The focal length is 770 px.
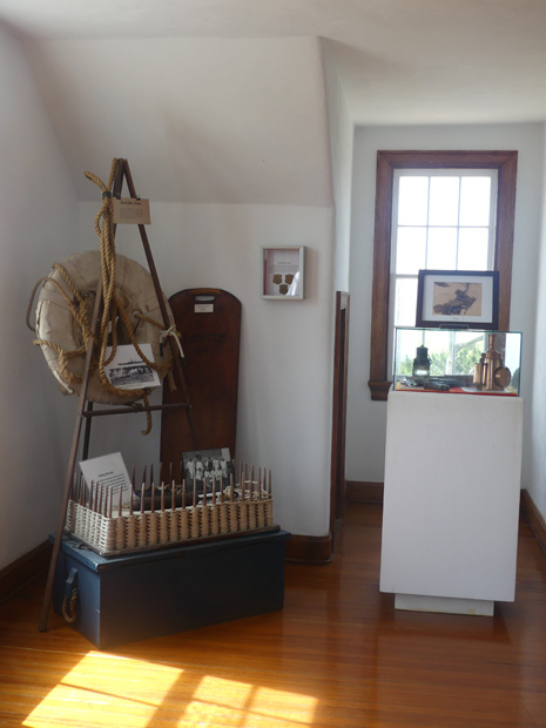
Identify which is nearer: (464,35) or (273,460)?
(464,35)

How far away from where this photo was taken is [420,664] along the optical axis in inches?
123

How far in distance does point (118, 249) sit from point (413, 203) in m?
2.35

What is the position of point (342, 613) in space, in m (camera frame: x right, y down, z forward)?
(0.32, 1.16, 3.60)

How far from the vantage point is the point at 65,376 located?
11.4 feet

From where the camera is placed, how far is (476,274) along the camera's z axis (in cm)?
400

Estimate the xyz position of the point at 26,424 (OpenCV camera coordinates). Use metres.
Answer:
(-1.22, 0.30, 3.81)

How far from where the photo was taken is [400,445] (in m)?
3.59

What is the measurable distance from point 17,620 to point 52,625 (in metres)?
0.16

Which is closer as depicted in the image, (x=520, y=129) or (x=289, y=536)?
(x=289, y=536)

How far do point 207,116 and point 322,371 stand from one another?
1.46 metres

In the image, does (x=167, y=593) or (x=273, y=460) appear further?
(x=273, y=460)

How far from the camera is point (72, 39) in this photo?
11.8 feet

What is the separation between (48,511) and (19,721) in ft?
5.13

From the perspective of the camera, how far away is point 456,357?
11.9 ft

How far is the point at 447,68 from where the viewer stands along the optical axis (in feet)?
13.4

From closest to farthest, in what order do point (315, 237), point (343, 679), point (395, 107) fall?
point (343, 679) → point (315, 237) → point (395, 107)

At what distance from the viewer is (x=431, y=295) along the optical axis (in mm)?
4043

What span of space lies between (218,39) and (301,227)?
3.52ft

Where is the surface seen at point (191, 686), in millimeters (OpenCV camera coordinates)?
(-303, 1205, 2891)

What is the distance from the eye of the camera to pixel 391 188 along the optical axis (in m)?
5.59

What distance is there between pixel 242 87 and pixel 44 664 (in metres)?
2.70

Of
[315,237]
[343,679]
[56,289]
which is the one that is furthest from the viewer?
[315,237]
